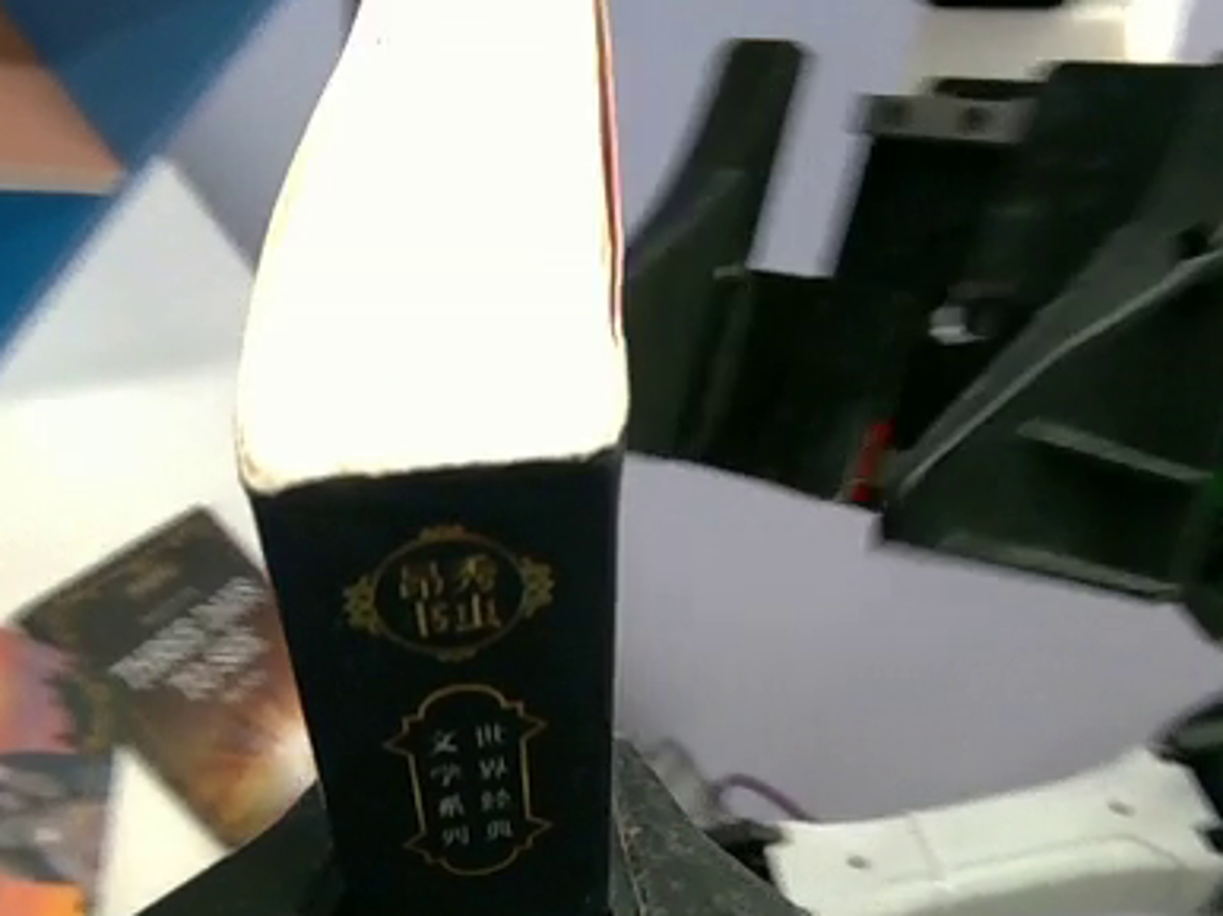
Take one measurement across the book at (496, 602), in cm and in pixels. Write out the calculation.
Physical size ~ 1.9 cm
Edges: (280, 602), (613, 602)
Size in the image = 613 - 280 = 333 px
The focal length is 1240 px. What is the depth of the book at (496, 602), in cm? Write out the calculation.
Depth = focal length * physical size / size in the image = 1240 * 1.9 / 333 = 7.1 cm
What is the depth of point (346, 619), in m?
0.07
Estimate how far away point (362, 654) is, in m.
0.07
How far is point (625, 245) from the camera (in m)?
0.28
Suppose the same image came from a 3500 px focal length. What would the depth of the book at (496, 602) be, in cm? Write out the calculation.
Depth = focal length * physical size / size in the image = 3500 * 1.9 / 333 = 20.0 cm
